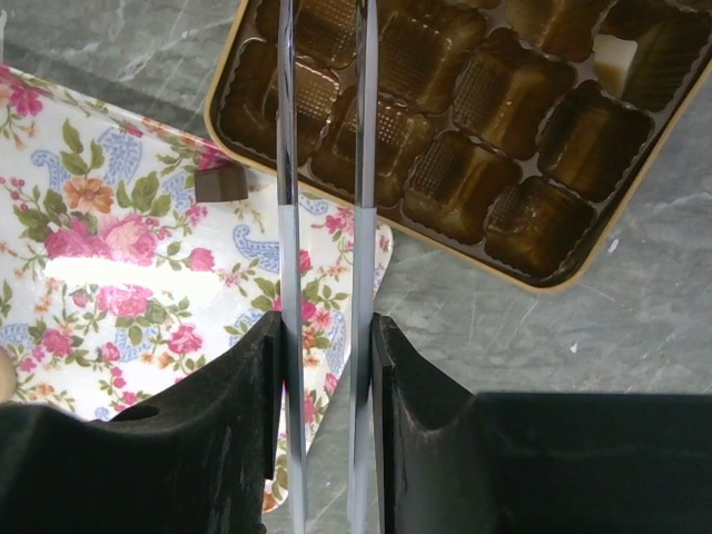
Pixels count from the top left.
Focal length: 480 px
The range from the camera to the floral tray at column 94, row 267 is 262 mm.
Looking through the camera, the surface at column 29, row 80 is about 219 mm away.
The gold box at column 527, row 217 sits 259 mm from the camera.
